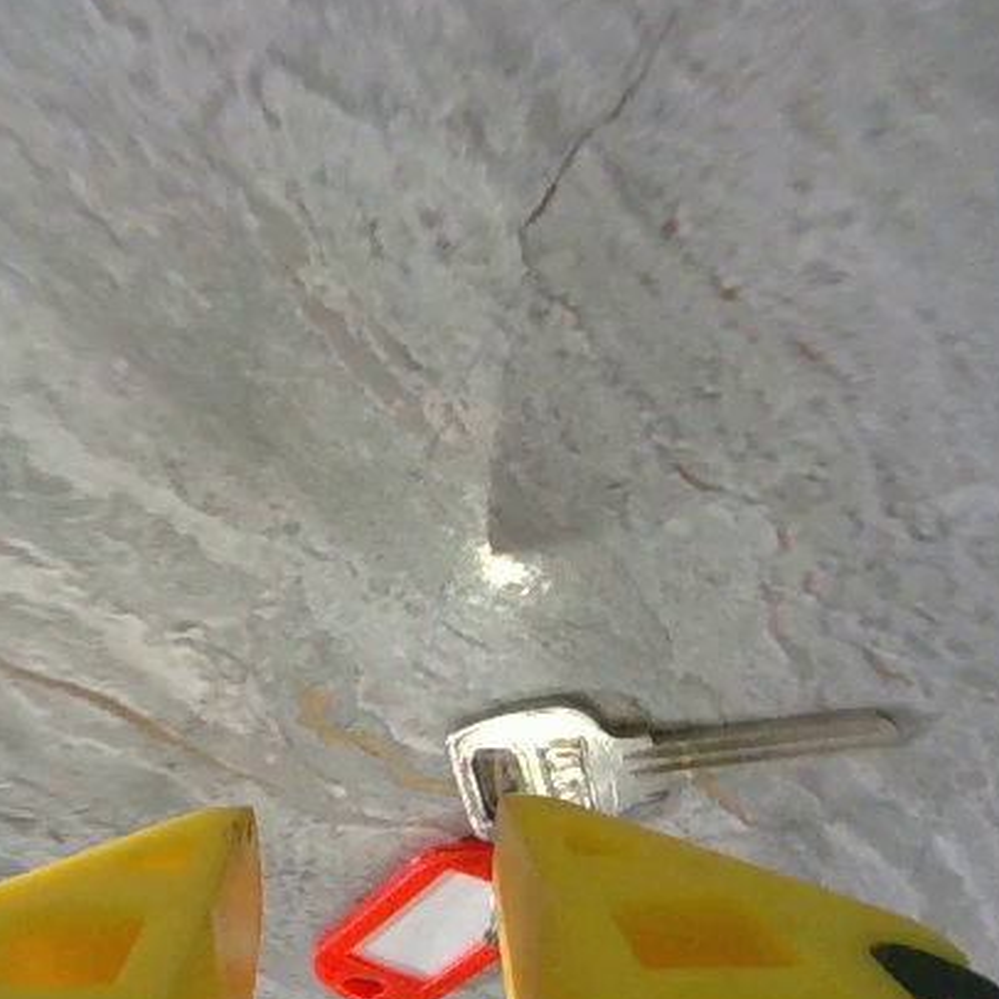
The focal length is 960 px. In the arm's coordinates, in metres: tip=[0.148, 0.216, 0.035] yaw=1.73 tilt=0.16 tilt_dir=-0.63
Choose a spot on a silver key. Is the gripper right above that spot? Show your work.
Silver key: pixel (552, 751)
Where the gripper would land: (399, 659)
Offset right in the image: about 0.019 m
Offset up in the image: about -0.013 m
Image right, in the arm's axes = (cos(yaw), sin(yaw)) = (cos(1.73), sin(1.73)) = (-0.159, 0.987)
Image up, in the arm's axes = (-sin(yaw), cos(yaw)) = (-0.987, -0.159)
Move = offset right * image right + offset up * image up = 0.019 * (-0.159, 0.987) + (-0.013) * (-0.987, -0.159) = (0.010, 0.021) m
Target = tip + move = (0.148, 0.216) + (0.010, 0.021) = (0.158, 0.237) m
Distance to move = sqrt(0.010^2 + 0.021^2) = 0.023 m
Lined up (within 0.02 m)? 0.023 >= 0.02, so no
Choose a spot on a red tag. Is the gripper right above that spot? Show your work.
Red tag: pixel (409, 943)
Where the gripper would land: (399, 659)
Offset right in the image: about 0.001 m
Offset up in the image: about -0.058 m
Image right, in the arm's axes = (cos(yaw), sin(yaw)) = (cos(1.73), sin(1.73)) = (-0.159, 0.987)
Image up, in the arm's axes = (-sin(yaw), cos(yaw)) = (-0.987, -0.159)
Move = offset right * image right + offset up * image up = 0.001 * (-0.159, 0.987) + (-0.058) * (-0.987, -0.159) = (0.057, 0.010) m
Target = tip + move = (0.148, 0.216) + (0.057, 0.010) = (0.205, 0.226) m
Distance to move = sqrt(0.057^2 + 0.010^2) = 0.058 m
Lined up (within 0.02 m)? 0.058 >= 0.02, so no
